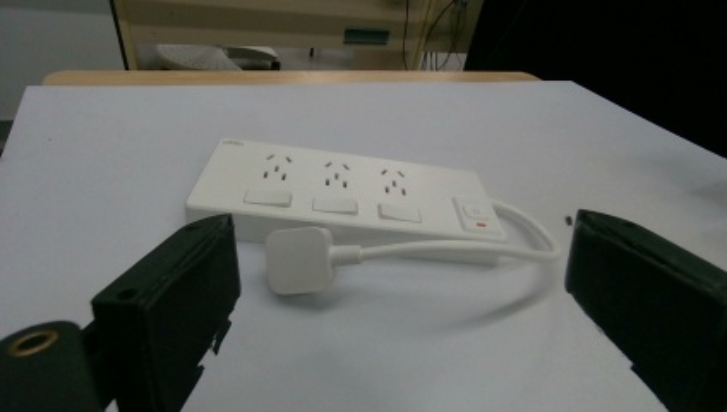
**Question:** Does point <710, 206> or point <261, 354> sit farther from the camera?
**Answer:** point <710, 206>

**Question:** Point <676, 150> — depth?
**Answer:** 52 cm

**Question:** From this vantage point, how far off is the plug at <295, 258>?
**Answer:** 20 cm

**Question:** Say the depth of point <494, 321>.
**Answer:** 23 cm

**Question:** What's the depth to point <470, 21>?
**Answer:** 171 cm

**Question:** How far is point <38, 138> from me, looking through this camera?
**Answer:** 29 cm

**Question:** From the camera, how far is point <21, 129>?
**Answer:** 30 cm

